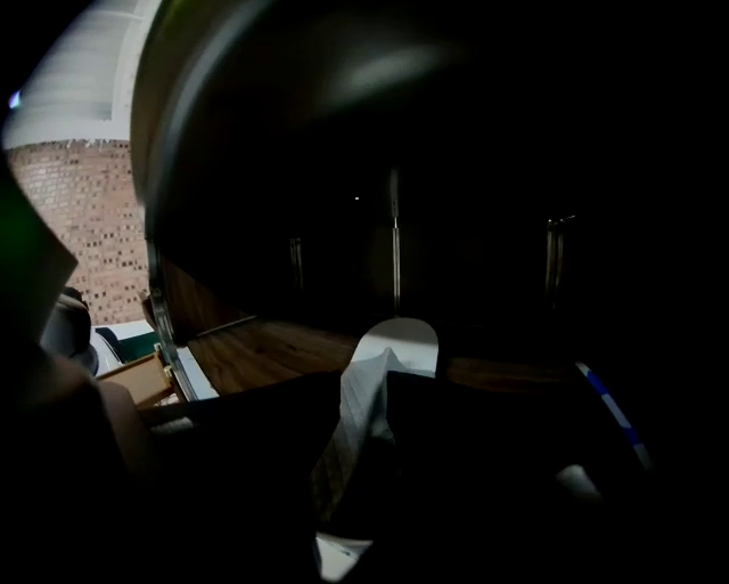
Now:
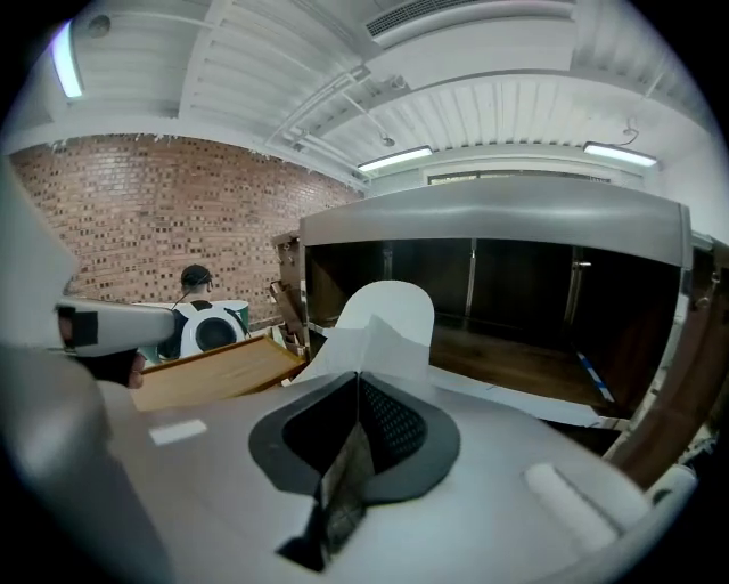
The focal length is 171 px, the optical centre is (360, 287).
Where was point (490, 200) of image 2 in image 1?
out of view
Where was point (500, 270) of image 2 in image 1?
[436, 243]
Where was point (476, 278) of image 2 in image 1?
[403, 258]
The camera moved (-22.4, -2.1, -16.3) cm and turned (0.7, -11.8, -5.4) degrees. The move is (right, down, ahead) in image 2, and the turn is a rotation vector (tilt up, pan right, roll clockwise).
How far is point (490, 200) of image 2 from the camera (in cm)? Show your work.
In image 1: out of view, so can't triangulate
Estimated depth ≈ 16.4 cm
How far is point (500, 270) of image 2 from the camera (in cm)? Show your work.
In image 1: (436, 243)
Lens distortion: too large to triangulate
Estimated depth ≈ 49.1 cm
